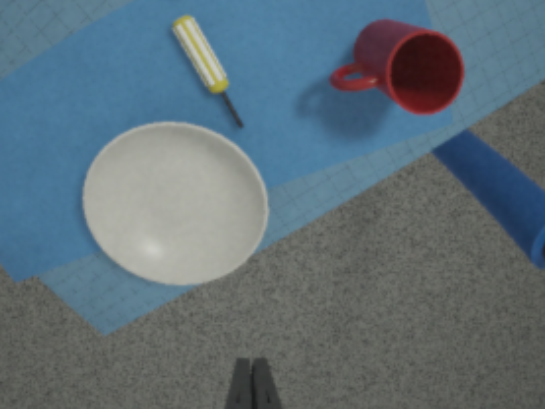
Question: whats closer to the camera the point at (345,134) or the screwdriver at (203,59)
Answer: screwdriver at (203,59)

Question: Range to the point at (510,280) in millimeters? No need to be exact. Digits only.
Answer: 1855

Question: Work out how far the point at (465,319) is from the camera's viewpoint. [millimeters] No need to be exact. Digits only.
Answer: 1959

